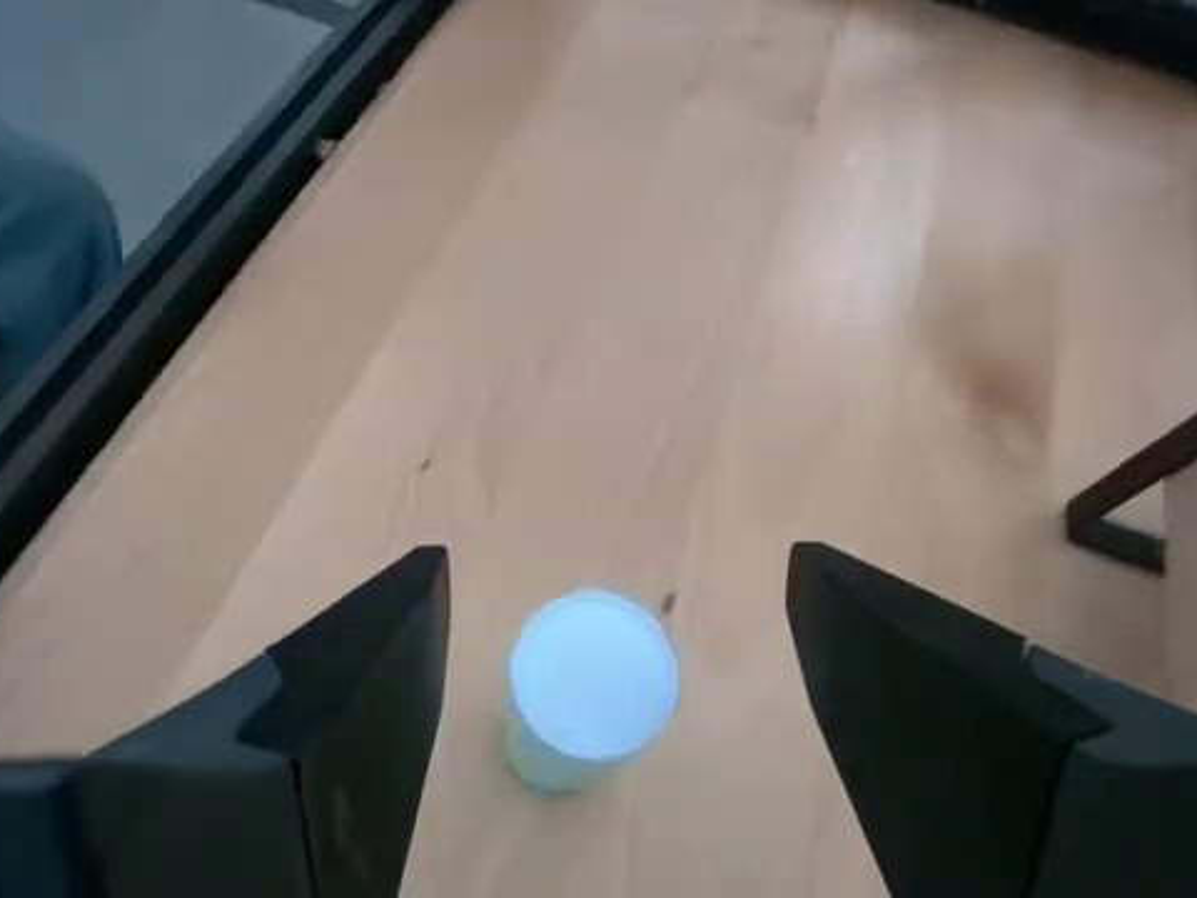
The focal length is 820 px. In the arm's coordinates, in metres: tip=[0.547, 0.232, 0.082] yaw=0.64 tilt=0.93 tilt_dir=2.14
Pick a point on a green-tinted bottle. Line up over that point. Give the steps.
Green-tinted bottle: pixel (592, 684)
Going straight down, the gripper lands at: (612, 640)
Error right in the image: about -0.003 m
Error up in the image: about -0.007 m
Image right, in the arm's axes = (cos(yaw), sin(yaw)) = (cos(0.64), sin(0.64)) = (0.802, 0.597)
Image up, in the arm's axes = (-sin(yaw), cos(yaw)) = (-0.597, 0.802)
Move = error right * image right + error up * image up = -0.003 * (0.802, 0.597) + (-0.007) * (-0.597, 0.802) = (0.002, -0.007) m
Target = tip + move = (0.547, 0.232) + (0.002, -0.007) = (0.549, 0.225) m
Length of the move = sqrt(0.002^2 + (-0.007)^2) = 0.007 m
Lined up to begin with (within 0.02 m)? 0.007 < 0.02, so yes
